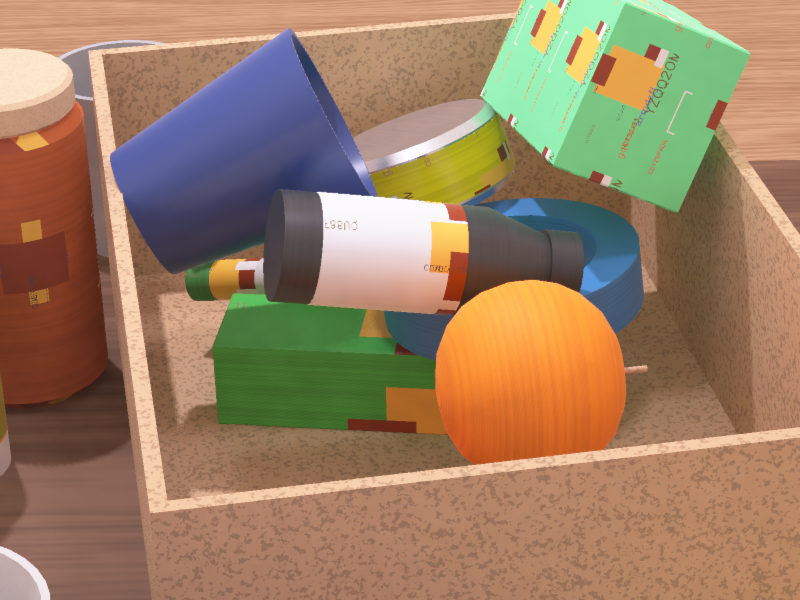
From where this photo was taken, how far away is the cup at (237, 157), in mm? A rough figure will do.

911 millimetres.

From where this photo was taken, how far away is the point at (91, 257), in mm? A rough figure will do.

995 millimetres.

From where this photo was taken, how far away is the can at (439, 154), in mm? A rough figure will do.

988 millimetres.

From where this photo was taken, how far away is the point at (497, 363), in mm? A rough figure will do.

829 millimetres.

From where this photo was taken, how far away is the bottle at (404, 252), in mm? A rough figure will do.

877 millimetres.

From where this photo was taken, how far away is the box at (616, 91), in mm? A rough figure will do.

920 millimetres.

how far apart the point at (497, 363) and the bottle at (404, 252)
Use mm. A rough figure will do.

72 millimetres.

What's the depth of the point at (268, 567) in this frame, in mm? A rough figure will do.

743 millimetres.

